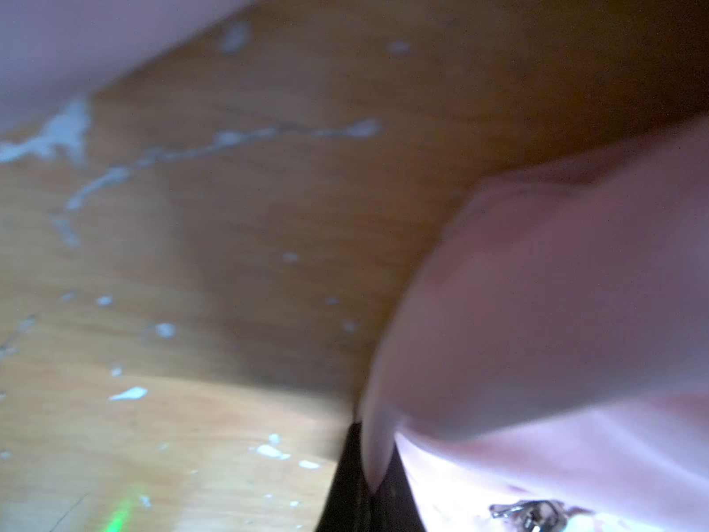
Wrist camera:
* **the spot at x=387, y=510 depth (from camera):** 6.4 centimetres.
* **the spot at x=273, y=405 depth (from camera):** 9.6 centimetres.
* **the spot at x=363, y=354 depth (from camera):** 8.3 centimetres.
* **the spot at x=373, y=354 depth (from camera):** 8.3 centimetres.
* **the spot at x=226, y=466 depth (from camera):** 11.4 centimetres.
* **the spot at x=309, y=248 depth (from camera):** 6.8 centimetres.
